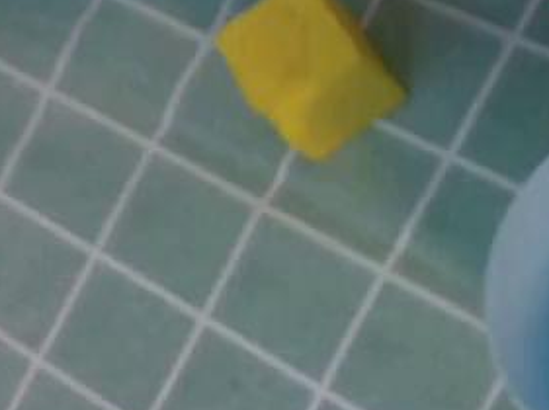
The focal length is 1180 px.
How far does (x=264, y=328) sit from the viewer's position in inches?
14.79

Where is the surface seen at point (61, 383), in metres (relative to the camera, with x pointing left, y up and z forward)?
(0.071, -0.060, 0.405)

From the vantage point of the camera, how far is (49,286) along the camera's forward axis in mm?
416

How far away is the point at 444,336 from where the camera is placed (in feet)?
1.14

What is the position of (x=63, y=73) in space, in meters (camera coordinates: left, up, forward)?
(0.074, 0.046, 0.436)

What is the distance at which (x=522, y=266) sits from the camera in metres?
0.27

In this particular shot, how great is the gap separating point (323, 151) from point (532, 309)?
0.382ft

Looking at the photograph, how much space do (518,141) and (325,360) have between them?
90mm

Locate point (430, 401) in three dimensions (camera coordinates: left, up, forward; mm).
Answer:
(-46, -58, 346)

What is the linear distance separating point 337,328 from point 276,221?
42mm

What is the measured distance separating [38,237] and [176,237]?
2.17 inches

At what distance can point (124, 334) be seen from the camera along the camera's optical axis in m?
0.40

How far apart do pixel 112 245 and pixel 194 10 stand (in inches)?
3.37

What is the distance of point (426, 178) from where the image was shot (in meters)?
0.36

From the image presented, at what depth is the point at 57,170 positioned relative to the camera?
42.6cm

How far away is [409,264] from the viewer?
0.36 metres

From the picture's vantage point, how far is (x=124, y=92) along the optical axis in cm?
42.2

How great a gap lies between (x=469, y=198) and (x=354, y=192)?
3.8 centimetres
